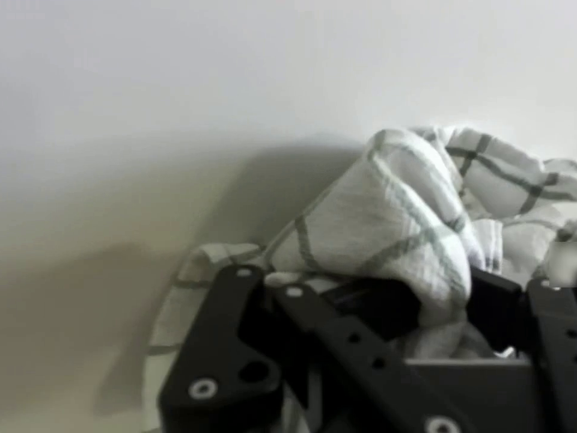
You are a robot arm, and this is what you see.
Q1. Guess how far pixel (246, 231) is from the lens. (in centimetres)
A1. The depth is 17.9cm.

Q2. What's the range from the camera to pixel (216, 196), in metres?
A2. Estimated at 0.165m.

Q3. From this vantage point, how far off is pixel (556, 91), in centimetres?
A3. The depth is 19.2cm.

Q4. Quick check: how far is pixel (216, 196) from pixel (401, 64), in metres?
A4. It comes to 0.083m.

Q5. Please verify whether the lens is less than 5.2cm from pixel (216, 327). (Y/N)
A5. N

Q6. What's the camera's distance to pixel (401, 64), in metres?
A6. About 0.157m from the camera.

